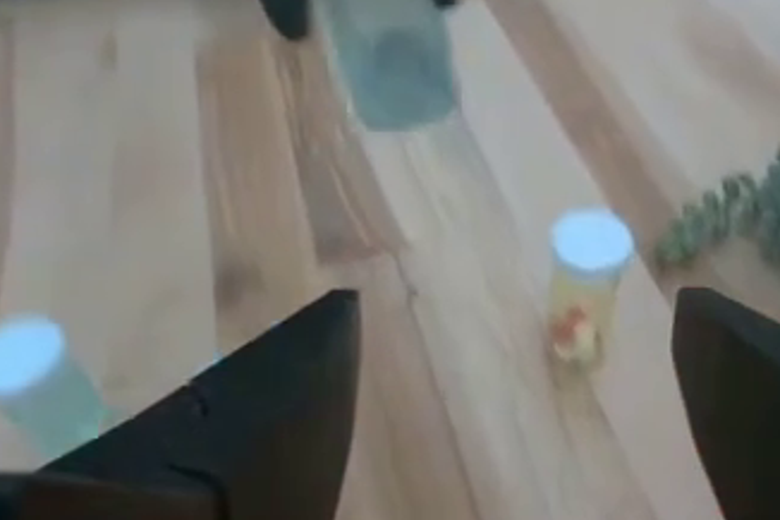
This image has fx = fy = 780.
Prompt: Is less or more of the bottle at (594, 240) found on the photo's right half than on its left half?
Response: more

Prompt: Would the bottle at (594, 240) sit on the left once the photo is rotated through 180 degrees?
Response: yes

